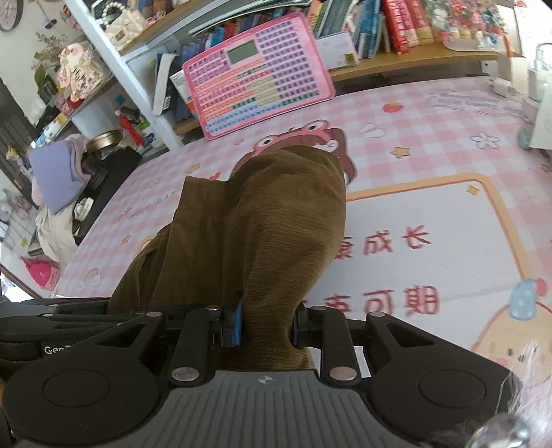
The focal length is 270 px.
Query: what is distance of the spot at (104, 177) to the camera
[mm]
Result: Its depth is about 695 mm.
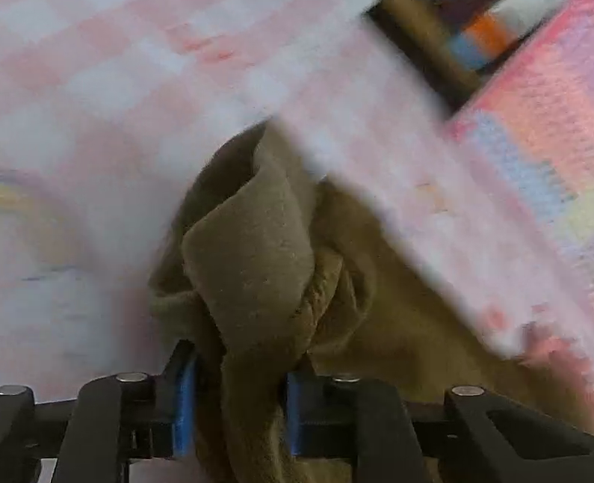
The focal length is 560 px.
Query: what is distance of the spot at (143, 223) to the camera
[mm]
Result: Its depth is about 216 mm.
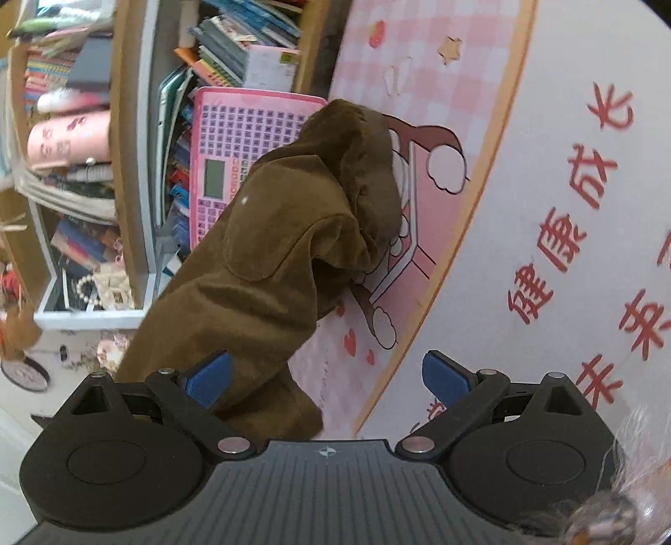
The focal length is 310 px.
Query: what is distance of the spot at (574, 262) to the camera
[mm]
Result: Its depth is about 117 mm.
